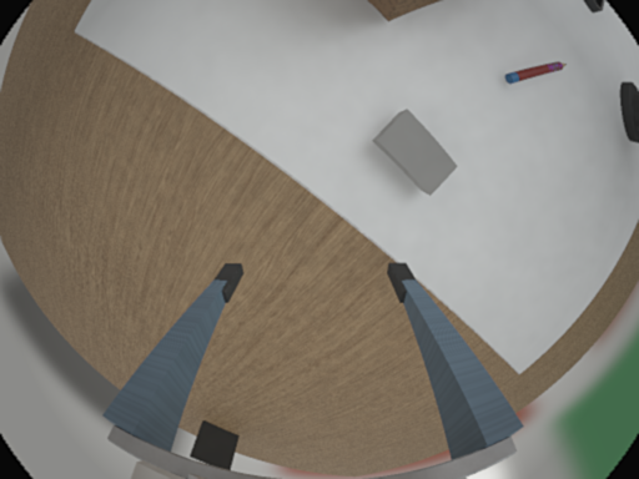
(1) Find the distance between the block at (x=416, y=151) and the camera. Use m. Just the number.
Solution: 0.121
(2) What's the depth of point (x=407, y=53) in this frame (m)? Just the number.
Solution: 0.109
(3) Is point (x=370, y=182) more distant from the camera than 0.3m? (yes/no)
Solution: No.
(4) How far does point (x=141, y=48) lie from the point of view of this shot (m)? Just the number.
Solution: 0.104
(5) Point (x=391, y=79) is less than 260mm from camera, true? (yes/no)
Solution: Yes.
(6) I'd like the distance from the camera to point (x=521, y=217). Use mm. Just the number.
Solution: 148
